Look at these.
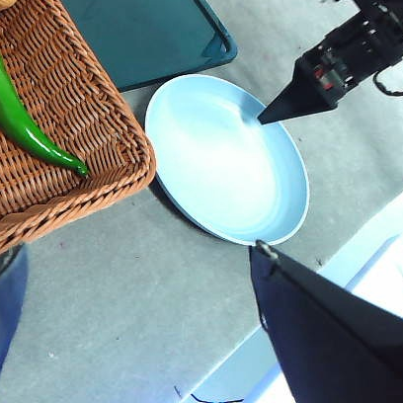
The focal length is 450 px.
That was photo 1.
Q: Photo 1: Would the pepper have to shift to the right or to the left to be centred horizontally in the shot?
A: right
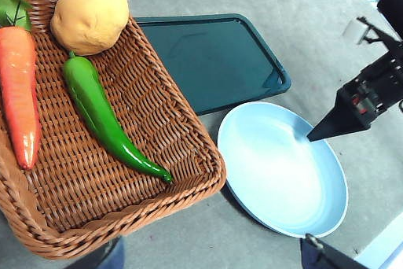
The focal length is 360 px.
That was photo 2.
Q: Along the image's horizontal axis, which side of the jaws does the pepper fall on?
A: left
